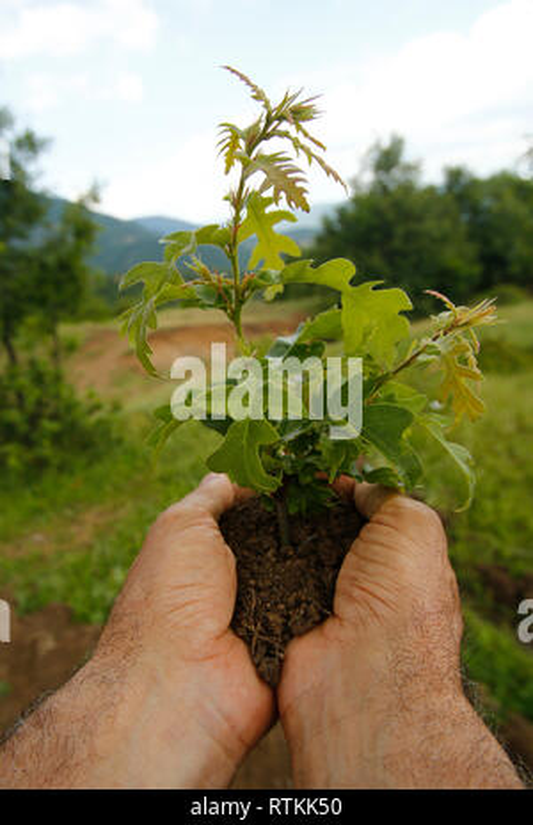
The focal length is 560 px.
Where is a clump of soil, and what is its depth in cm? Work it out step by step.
Pixel: (285, 575)
Edge pixels: (260, 674), (302, 518)
Size in the image = sqrt((302 - 260)**2 + (674 - 518)**2) = 162 px
Real size ~ 8.5 cm
Depth = focal length * real size / size in the image = 560 * 8.5 / 162 = 29.4 cm
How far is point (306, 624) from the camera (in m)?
0.281
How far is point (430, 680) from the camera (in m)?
0.259
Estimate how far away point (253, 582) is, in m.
0.292
